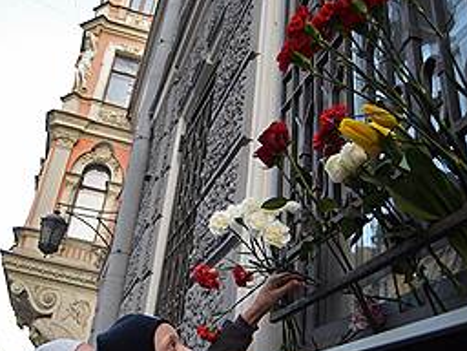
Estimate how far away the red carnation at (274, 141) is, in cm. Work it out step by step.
Endpoints: (272, 121), (272, 168)
Physical span ≈ 14.8 cm
Apparent span = 168 − 121 = 47 px
Focal length ≈ 480 px
Distance from the camera = focal length × physical span ÷ apparent span = 480 × 14.8 ÷ 47 = 151.1 cm
